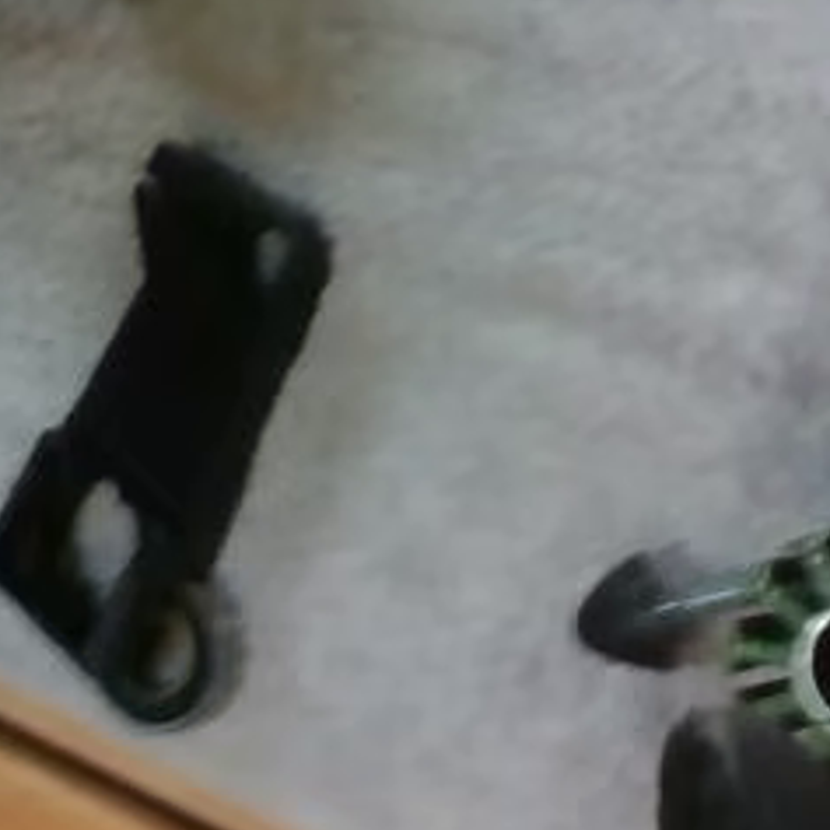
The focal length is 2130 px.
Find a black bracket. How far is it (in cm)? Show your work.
Location: (166, 429)
Endpoints: (82, 666), (282, 204)
Span in pixels = √((282 - 82)² + (666 - 204)²) = 503 px
Actual span ≈ 9.4 cm
Distance from the camera = focal length × actual span / span in pixels = 2130 × 9.4 / 503 = 39.8 cm
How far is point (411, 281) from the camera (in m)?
0.380
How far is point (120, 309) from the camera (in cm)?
41.7
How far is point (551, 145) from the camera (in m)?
0.366
